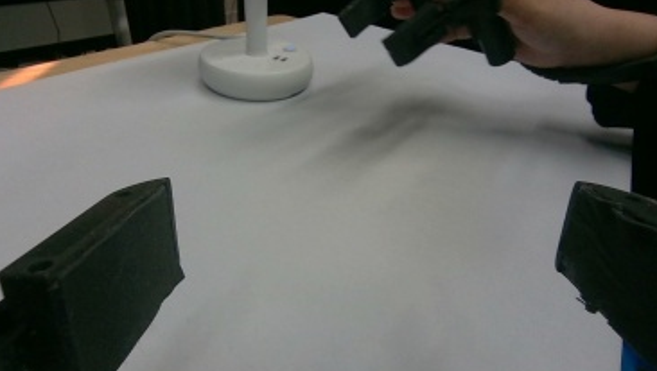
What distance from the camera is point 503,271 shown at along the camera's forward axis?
0.227 meters

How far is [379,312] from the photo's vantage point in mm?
196

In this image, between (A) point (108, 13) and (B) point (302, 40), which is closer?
(B) point (302, 40)

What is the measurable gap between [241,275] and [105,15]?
3.459 feet

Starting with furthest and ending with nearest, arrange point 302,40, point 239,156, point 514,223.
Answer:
point 302,40 > point 239,156 > point 514,223

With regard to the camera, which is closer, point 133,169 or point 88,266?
point 88,266

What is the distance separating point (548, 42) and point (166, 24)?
3.248ft

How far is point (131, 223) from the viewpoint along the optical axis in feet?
0.247

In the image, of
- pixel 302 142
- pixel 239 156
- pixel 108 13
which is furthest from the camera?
pixel 108 13

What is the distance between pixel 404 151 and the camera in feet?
1.076

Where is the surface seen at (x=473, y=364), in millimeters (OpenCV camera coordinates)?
(66, 82, 178)

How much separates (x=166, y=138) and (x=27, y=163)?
92mm

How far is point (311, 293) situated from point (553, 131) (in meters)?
0.318

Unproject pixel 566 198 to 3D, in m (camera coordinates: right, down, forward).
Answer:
(0.181, 0.010, 0.294)

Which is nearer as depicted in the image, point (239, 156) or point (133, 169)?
point (133, 169)

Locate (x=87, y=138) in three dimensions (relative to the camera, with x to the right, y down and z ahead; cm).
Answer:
(-18.7, -3.6, 30.1)

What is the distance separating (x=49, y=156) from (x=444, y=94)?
0.376 metres

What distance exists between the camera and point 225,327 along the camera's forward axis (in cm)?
18.2

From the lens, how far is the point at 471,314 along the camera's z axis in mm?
200

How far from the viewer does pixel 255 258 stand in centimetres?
21.7

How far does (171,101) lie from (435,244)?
0.895 ft

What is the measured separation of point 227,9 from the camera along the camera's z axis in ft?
3.463

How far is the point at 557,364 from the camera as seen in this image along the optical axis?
0.182 meters
